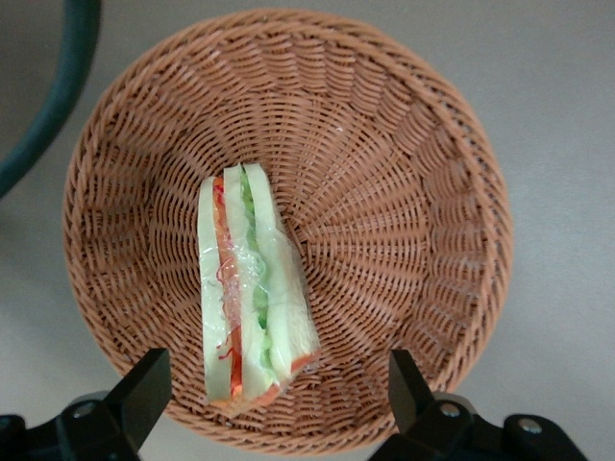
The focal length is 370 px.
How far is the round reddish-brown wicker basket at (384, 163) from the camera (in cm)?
23.2
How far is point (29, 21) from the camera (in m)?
0.28
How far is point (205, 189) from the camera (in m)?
0.25
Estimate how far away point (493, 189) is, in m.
0.21
